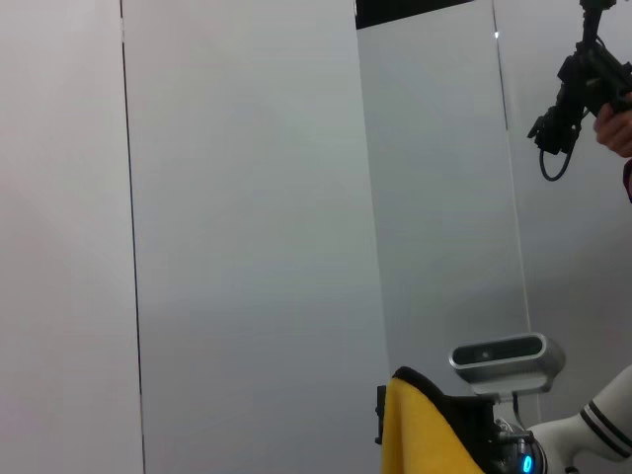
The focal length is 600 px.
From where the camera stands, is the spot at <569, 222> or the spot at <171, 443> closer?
the spot at <171, 443>
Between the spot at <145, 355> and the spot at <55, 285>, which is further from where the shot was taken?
the spot at <145, 355>
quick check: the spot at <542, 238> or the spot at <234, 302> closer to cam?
the spot at <234, 302>
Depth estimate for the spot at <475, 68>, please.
130.5cm
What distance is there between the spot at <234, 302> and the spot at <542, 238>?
62.7cm
